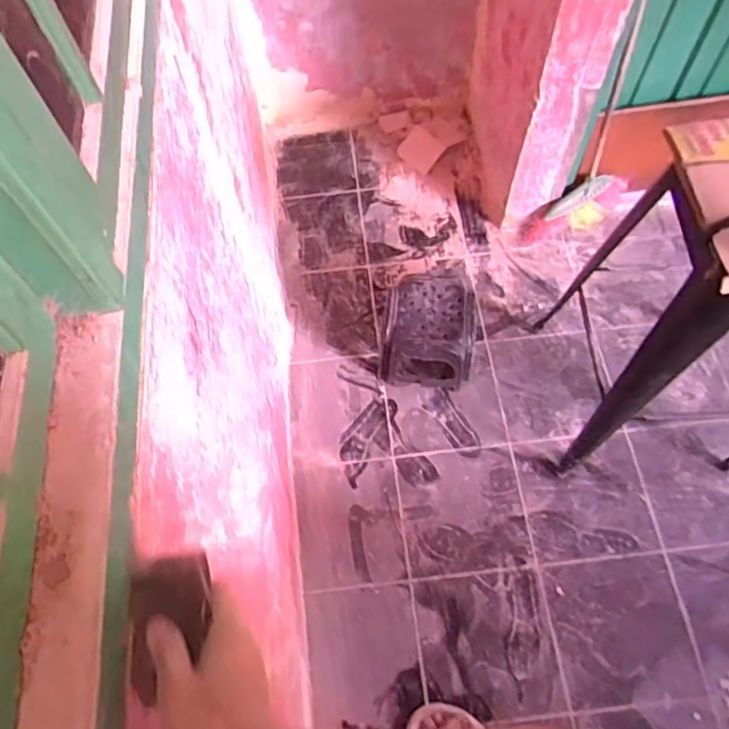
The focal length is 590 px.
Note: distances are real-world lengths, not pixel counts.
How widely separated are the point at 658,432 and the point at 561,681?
2.223 feet

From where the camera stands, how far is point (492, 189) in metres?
1.766

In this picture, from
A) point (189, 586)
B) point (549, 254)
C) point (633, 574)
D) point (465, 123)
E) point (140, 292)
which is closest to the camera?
point (189, 586)

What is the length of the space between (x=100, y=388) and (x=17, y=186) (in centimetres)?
16.9

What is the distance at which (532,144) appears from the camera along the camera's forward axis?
4.987ft

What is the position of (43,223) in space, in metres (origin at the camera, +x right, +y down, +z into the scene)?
(-0.224, -0.098, 0.413)

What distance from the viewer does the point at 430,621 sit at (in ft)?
4.446

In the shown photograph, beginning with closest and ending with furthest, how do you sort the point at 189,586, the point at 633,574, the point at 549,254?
1. the point at 189,586
2. the point at 633,574
3. the point at 549,254

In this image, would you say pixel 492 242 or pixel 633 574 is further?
pixel 492 242

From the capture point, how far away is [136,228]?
587 millimetres

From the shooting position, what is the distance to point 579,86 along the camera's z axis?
1377 mm

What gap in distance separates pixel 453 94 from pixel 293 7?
0.542m

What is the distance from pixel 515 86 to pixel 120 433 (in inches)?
54.52

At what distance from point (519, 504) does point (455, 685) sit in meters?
0.432

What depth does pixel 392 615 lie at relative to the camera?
1366mm

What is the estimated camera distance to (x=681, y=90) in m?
1.566

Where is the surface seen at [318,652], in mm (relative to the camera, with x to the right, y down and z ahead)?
(-103, 651, 1334)

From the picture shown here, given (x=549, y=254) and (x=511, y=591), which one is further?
(x=549, y=254)

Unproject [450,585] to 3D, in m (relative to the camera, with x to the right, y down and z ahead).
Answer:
(0.201, 0.517, 1.383)

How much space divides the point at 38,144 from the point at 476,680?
4.323ft

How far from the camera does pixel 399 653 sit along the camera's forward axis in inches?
52.49

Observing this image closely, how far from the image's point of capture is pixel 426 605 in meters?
1.371

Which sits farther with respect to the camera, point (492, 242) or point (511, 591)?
point (492, 242)
